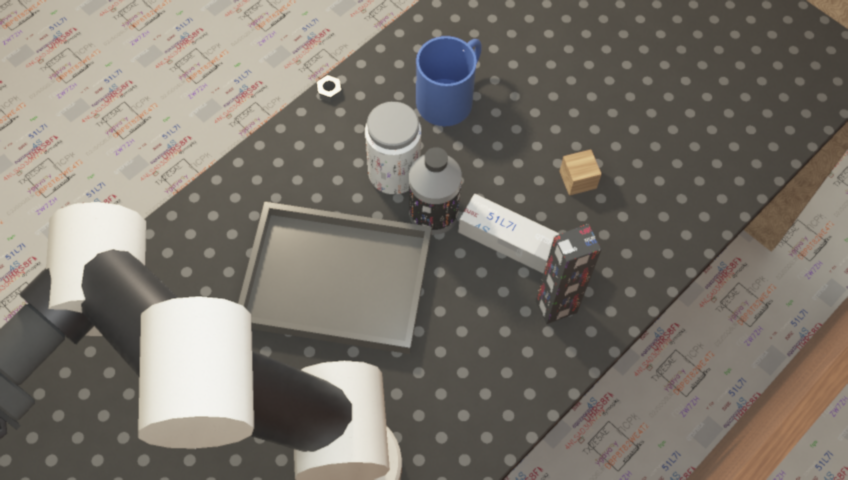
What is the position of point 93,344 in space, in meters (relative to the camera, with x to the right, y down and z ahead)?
(-0.437, 0.138, 1.373)

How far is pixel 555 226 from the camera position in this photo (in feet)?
4.781

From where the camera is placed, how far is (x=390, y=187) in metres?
1.453

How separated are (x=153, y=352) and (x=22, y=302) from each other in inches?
52.34

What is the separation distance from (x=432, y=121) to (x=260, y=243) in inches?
12.38

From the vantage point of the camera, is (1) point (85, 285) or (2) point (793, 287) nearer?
(1) point (85, 285)

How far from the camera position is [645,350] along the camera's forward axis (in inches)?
81.55

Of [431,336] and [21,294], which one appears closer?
[21,294]

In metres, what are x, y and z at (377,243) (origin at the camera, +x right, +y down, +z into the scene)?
(-0.064, 0.005, 1.439)

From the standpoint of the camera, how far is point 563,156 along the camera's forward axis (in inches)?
59.35

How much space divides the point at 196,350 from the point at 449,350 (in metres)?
0.534

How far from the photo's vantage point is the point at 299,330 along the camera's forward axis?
1.359 m

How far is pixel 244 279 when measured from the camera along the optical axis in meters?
1.388

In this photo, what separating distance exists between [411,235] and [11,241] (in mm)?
1106

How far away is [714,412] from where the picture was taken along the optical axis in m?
2.017

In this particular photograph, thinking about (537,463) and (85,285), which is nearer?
(85,285)

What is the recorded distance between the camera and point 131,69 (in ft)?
7.719

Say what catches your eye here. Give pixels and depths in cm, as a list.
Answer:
- box (507, 232): 140.5 cm
